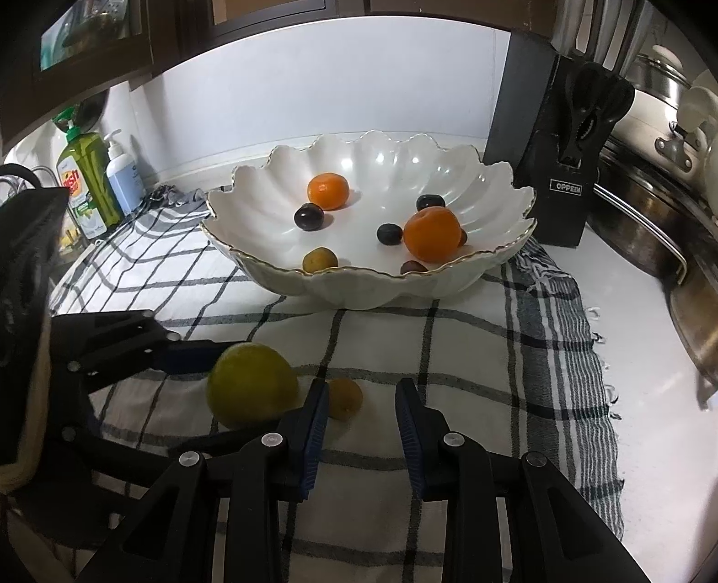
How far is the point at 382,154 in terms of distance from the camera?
32.2cm

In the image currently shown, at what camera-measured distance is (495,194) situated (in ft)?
0.761

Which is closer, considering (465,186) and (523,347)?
(523,347)

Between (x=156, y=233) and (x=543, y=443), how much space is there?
1.637 ft

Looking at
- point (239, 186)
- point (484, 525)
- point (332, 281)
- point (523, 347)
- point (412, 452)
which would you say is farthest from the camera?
point (239, 186)

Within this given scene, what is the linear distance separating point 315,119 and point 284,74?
8.8 centimetres

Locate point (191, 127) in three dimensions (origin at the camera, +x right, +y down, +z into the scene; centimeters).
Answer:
(-27.7, -27.9, 35.1)

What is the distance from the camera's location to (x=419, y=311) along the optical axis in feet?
0.643

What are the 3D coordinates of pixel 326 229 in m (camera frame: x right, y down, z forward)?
(-0.032, -0.061, 0.269)

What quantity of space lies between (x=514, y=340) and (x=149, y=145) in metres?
0.611

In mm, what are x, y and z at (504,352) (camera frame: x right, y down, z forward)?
(96, 39, 166)

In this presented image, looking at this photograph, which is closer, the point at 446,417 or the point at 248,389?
the point at 248,389

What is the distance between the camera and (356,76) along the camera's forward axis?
0.306m

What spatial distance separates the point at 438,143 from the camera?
0.360 meters

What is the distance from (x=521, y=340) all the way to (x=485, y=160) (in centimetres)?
26.9

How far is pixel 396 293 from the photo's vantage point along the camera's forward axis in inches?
5.87

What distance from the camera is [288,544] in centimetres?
9.2

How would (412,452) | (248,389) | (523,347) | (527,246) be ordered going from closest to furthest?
(412,452) < (248,389) < (523,347) < (527,246)

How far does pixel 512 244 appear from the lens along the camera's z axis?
148 mm

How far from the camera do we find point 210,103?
0.325 m

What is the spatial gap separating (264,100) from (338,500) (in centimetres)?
46.4

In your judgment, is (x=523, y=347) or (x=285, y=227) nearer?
(x=523, y=347)

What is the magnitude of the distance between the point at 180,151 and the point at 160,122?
7.5cm
